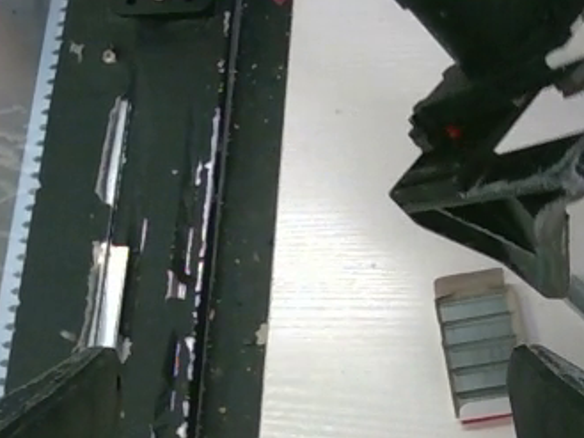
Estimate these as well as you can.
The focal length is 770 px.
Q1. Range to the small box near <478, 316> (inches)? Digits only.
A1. 16.3

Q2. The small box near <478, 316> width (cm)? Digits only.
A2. 4.2

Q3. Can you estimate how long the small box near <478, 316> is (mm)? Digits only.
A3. 80

